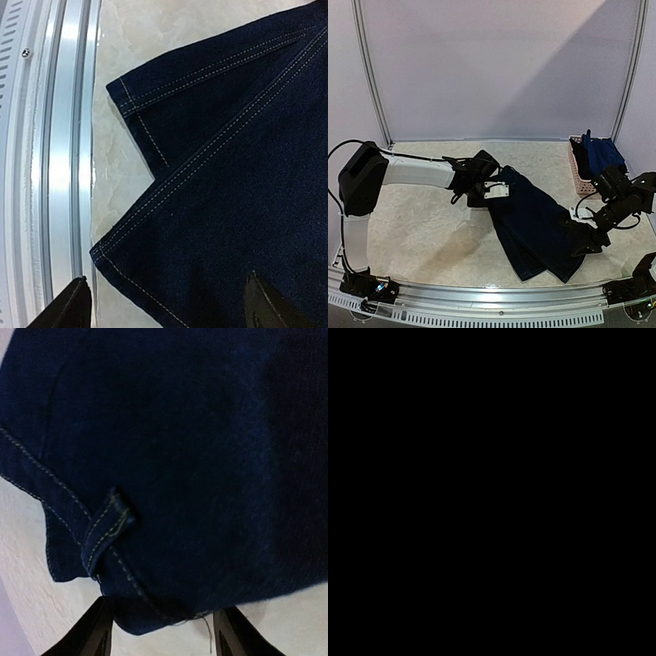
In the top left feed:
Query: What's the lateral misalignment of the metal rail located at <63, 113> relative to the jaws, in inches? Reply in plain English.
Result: The sideways correction needed to align the end effector with the metal rail located at <63, 113> is 3.4 in to the left.
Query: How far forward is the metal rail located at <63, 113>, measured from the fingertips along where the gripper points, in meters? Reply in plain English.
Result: Counting only the direction the gripper points, the metal rail located at <63, 113> is ahead of the jaw tips by 0.160 m.
